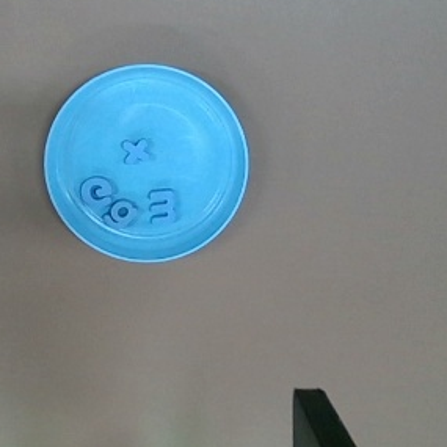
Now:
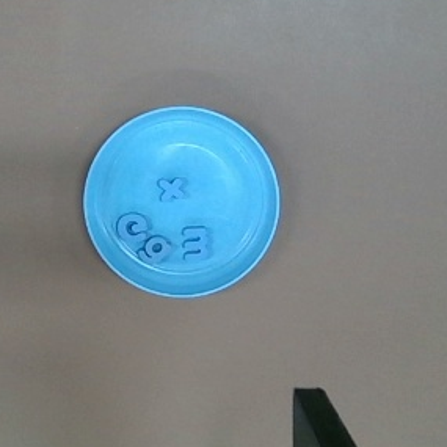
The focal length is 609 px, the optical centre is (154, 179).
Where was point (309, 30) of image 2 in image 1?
out of view
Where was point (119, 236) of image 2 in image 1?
[83, 200]
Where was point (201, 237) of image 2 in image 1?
[168, 200]
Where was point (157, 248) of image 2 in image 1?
[123, 212]
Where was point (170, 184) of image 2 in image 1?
[134, 146]
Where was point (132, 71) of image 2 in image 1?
[91, 27]
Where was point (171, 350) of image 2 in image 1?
[141, 315]
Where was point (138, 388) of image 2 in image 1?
[108, 353]
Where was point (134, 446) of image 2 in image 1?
[105, 410]
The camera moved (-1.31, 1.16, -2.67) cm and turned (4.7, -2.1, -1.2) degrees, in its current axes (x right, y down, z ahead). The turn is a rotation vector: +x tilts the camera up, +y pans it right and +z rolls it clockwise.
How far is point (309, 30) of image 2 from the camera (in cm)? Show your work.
Same point in image 1: out of view, so can't triangulate
Estimated depth ≈ 59.7 cm
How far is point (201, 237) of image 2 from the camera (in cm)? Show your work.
Same point in image 1: (168, 200)
Lens distortion: small
Without the rotation = (168, 200) rotated by (-4.7, 2.1, 1.2) degrees = (190, 251)
Shift in y = 251 - 237 = 14 px
Pixels from centre = 251 - 179 = 72 px
Depth = (focal length * move down - pixels from centre * move ahead) / shift = (609 * 1.16 - 72 * (-2.67)) / 14 = (706.44 - (-192.24)) / 14 = 898.68 / 14 = 64.2 cm
